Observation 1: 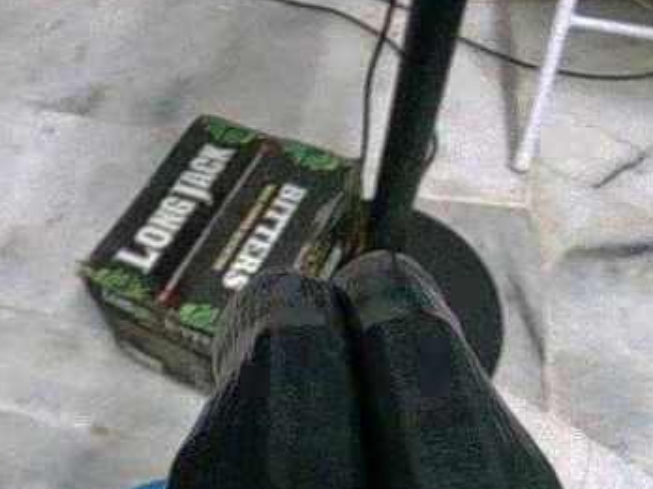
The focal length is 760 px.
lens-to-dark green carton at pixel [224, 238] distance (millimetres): 690
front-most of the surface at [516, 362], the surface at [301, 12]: surface at [516, 362]
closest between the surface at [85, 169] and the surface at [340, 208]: surface at [340, 208]
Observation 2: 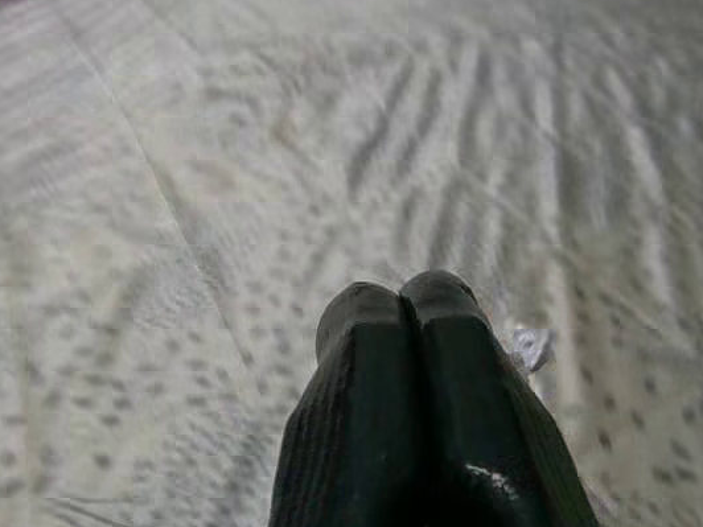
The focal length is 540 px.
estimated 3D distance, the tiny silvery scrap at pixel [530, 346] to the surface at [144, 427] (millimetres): 182
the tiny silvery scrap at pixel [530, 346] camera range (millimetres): 264
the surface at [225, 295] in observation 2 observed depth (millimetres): 288
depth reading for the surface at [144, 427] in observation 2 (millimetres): 232
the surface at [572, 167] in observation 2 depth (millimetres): 384
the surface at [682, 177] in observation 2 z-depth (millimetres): 378
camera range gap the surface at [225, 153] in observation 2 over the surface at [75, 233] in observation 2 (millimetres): 65
